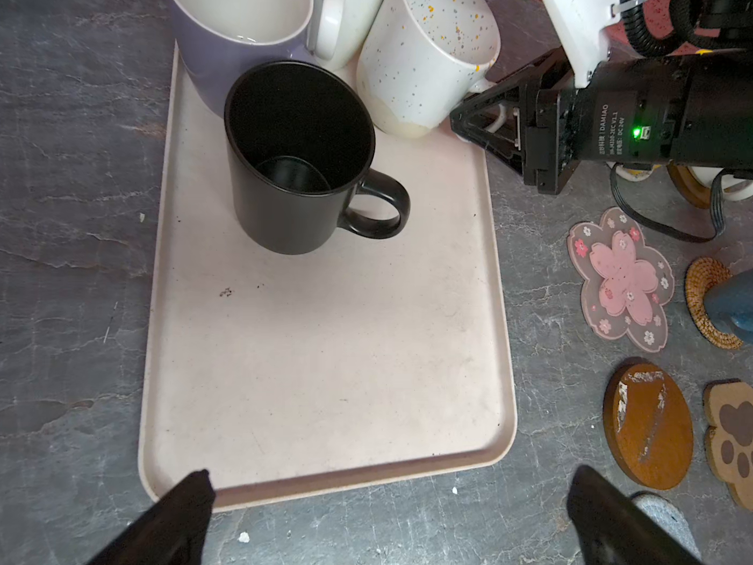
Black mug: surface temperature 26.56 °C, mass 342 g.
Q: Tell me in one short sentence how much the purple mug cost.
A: The photo can't show what the purple mug cost.
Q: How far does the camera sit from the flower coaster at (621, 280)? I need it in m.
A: 0.400 meters.
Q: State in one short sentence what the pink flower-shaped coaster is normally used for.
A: It is normally used to protect a surface from a cup or glass set on it.
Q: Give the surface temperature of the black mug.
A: 26.56 °C
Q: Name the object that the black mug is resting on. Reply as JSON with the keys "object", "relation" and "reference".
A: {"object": "black mug", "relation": "on", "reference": "tray"}
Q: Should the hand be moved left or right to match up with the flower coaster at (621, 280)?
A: Right.
